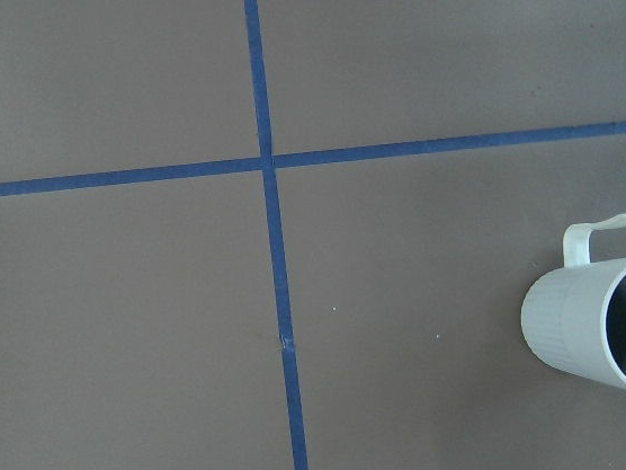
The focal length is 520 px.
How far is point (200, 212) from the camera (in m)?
0.382
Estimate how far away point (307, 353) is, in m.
0.379
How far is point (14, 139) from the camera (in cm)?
38.2
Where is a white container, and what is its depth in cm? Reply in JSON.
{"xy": [565, 304], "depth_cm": 32.8}
